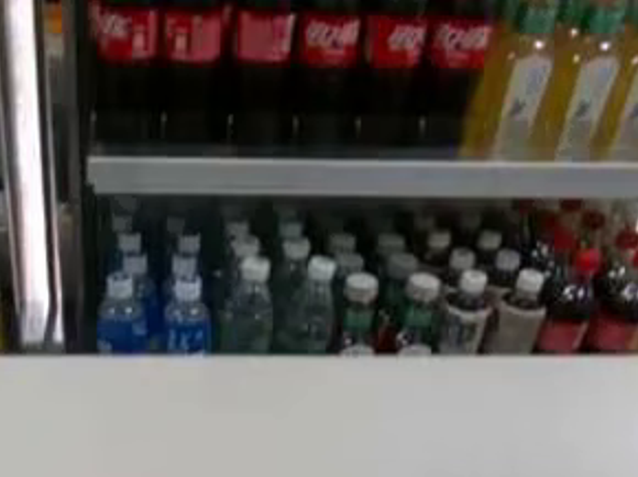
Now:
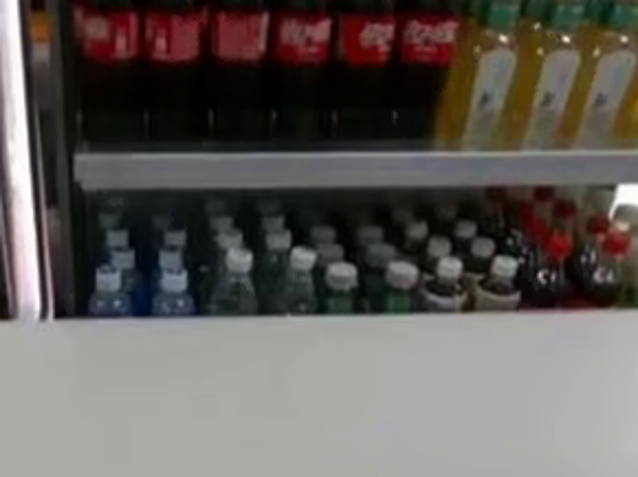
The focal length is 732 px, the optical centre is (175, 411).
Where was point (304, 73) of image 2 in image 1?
[329, 77]
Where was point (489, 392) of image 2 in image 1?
[546, 447]
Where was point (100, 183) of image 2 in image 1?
[113, 187]
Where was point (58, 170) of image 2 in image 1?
[70, 170]
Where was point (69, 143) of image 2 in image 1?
[82, 145]
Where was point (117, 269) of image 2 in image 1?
[129, 275]
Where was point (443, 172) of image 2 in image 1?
[469, 182]
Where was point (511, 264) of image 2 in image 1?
[537, 278]
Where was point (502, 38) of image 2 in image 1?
[538, 44]
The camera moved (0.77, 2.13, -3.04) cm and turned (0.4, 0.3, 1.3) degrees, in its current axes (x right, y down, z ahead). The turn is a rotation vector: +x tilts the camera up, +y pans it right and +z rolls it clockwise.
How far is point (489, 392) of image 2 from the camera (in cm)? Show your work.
Same point in image 1: (546, 447)
Lens distortion: small
Corrected for the turn = (546, 447) rotated by (-0.4, -0.3, -1.3) degrees = (542, 444)
Shift in x = 542 − 489 = 53 px
Pixels from centre = 542 − 175 = 367 px
Depth = (focal length × move right − pixels from centre × move ahead) ÷ shift = (732 × 0.77 − 367 × (-3.04)) ÷ 53 = (563.64 − (-1115.68)) ÷ 53 = 1679.32 ÷ 53 = 31.7 cm
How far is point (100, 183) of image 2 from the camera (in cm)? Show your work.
Same point in image 1: (113, 187)
Lens distortion: small
Corrected for the turn = (113, 187) rotated by (-0.4, -0.3, -1.3) degrees = (104, 194)
Shift in y = 194 − 183 = 11 px
Pixels from centre = 194 − 411 = -217 px
Depth = (focal length × move down − pixels from centre × move ahead) ÷ shift = (732 × 2.13 − (-217) × (-3.04)) ÷ 11 = (1559.16 − 659.68) ÷ 11 = 899.48 ÷ 11 = 81.8 cm
